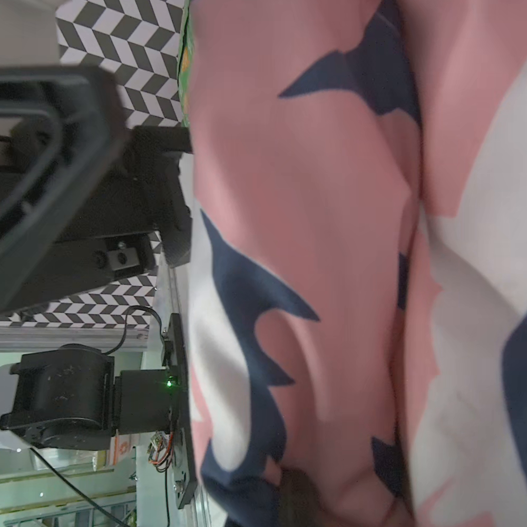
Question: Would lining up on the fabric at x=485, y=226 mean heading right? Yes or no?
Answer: yes

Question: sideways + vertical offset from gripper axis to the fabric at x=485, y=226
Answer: right by 4.8 cm; up by 6.3 cm

